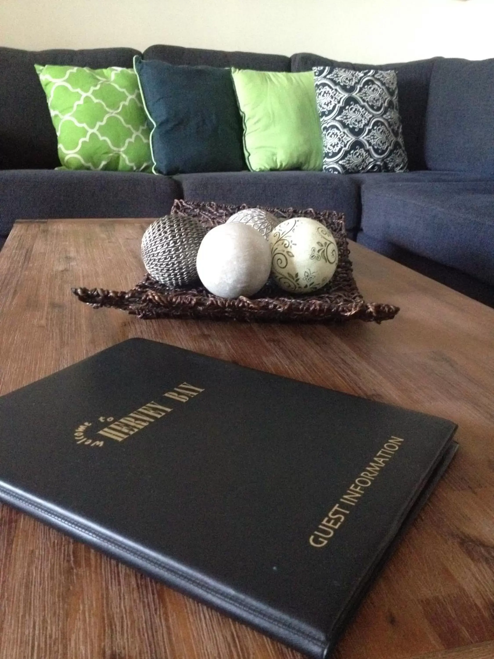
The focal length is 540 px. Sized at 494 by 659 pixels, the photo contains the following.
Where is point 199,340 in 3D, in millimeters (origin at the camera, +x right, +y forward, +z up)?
(-59, 662, -13)

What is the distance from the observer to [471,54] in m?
3.06

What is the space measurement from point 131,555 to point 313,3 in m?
3.03

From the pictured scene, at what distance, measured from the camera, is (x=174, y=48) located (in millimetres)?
2447

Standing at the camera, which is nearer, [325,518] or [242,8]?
[325,518]

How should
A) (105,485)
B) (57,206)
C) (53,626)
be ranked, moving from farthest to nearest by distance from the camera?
(57,206) → (105,485) → (53,626)

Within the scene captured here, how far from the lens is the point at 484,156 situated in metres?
2.36

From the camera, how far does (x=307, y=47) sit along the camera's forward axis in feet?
9.25

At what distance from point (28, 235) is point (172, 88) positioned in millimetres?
1267

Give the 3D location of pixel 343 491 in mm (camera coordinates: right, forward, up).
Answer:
(64, 356, -107)

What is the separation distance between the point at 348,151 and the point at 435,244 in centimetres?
89

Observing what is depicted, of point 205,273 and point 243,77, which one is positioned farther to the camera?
point 243,77

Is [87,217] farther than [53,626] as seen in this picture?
Yes

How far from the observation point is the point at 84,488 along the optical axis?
1.16 ft

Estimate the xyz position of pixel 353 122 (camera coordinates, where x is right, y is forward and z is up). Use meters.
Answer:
(0.45, 2.29, 0.88)

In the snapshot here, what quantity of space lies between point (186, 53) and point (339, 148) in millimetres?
848

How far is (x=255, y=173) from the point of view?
210cm

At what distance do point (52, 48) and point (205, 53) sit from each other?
2.30 feet

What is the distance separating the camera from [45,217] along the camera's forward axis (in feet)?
5.88

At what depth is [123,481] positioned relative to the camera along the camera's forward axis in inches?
14.2

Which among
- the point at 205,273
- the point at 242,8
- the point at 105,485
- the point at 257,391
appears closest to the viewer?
the point at 105,485

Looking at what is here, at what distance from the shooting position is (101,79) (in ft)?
7.16

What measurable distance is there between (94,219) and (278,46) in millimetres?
1878
